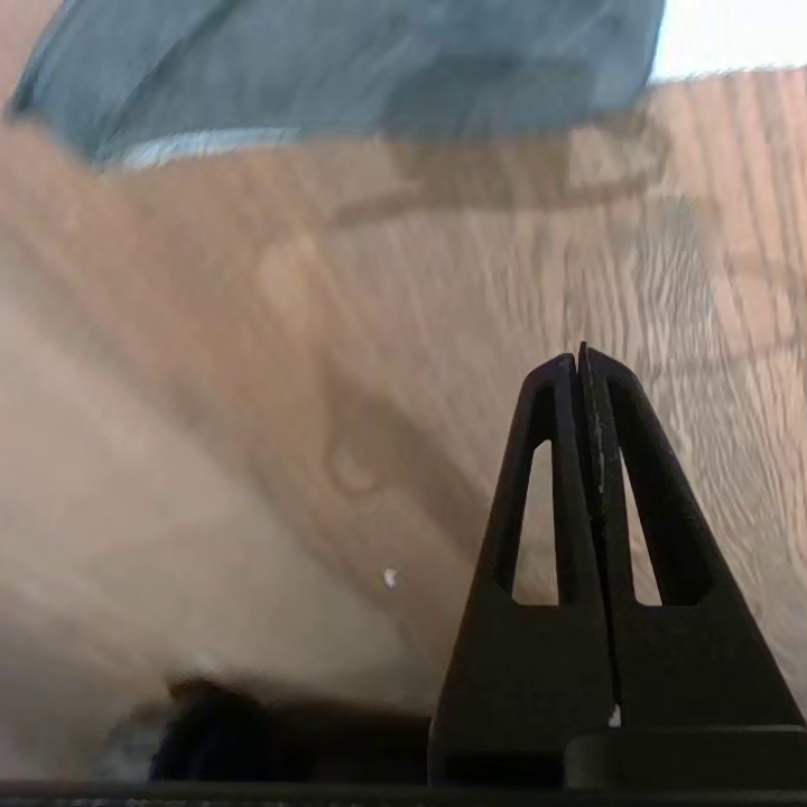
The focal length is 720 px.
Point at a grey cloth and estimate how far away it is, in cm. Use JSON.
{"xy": [161, 76], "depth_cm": 23.6}
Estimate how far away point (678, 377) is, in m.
0.327
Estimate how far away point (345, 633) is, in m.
0.468
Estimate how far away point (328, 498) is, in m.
0.379
